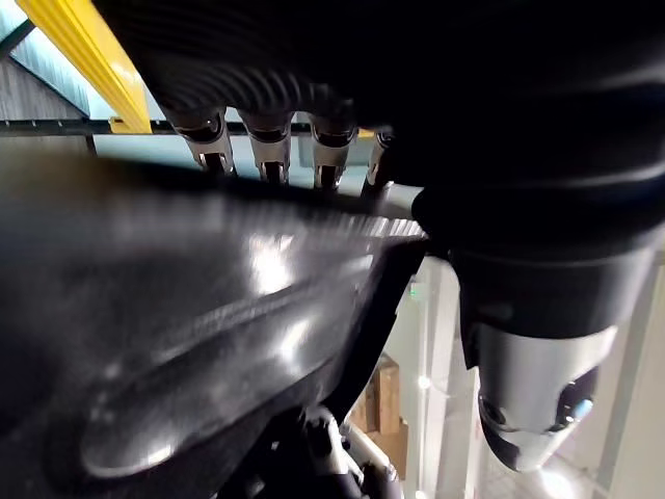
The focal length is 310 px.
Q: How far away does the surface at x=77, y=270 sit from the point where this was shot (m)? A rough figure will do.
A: roughly 0.07 m
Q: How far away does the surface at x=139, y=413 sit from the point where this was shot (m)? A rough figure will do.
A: roughly 0.11 m
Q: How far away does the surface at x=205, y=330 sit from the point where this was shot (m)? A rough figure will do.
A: roughly 0.11 m
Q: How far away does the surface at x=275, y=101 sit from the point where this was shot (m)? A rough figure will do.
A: roughly 0.07 m
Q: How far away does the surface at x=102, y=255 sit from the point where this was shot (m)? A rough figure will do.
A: roughly 0.07 m
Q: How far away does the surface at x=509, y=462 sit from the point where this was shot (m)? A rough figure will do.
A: roughly 0.11 m
